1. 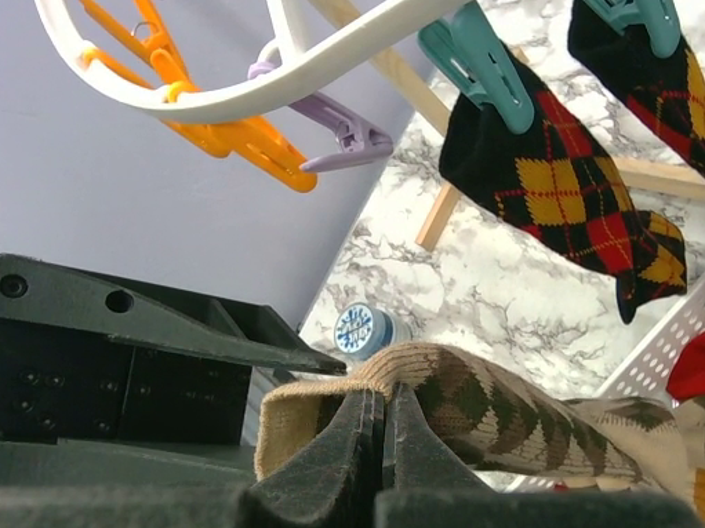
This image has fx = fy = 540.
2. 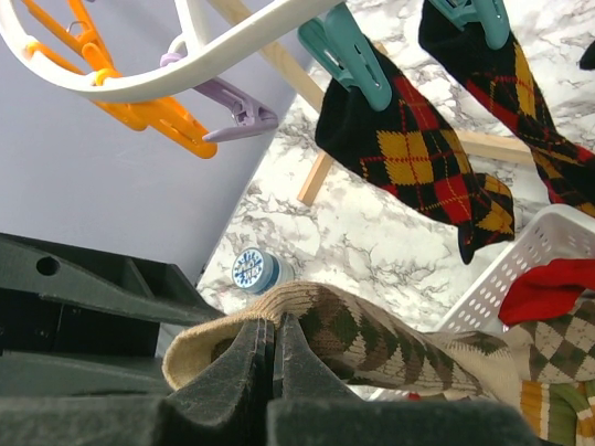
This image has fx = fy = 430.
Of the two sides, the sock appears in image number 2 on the right.
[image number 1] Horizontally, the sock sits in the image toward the right.
